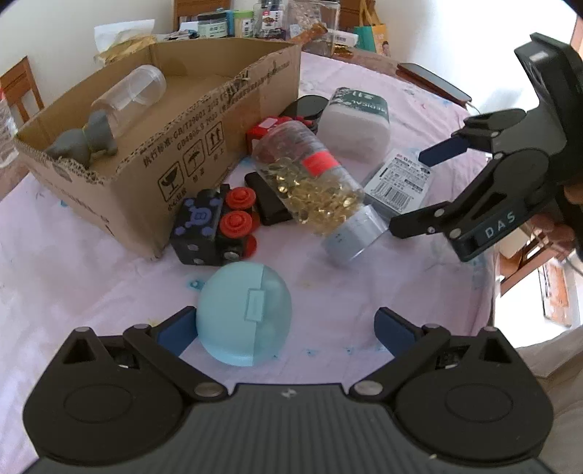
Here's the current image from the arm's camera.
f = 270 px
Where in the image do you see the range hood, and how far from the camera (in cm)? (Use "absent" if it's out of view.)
absent
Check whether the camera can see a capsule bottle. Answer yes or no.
Yes.
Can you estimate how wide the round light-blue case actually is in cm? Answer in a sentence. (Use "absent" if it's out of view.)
A grasp on the round light-blue case requires a jaw opening of about 4.7 cm.
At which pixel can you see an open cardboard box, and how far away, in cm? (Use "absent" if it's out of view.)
(204, 134), 16.2 cm
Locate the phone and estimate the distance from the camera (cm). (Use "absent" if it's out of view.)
(433, 82), 39.4 cm
